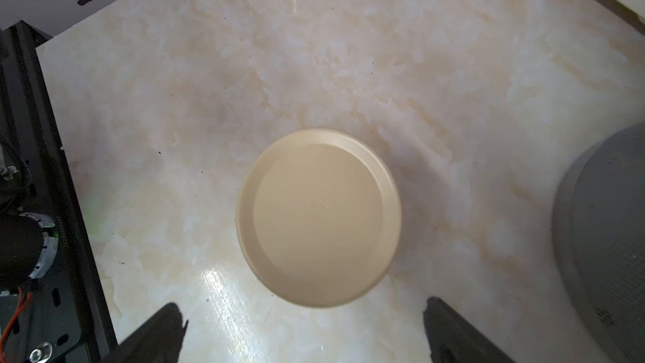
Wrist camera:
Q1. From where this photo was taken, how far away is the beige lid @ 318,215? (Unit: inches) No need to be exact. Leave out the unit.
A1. 5

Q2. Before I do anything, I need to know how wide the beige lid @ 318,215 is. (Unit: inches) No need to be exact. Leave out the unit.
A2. 3

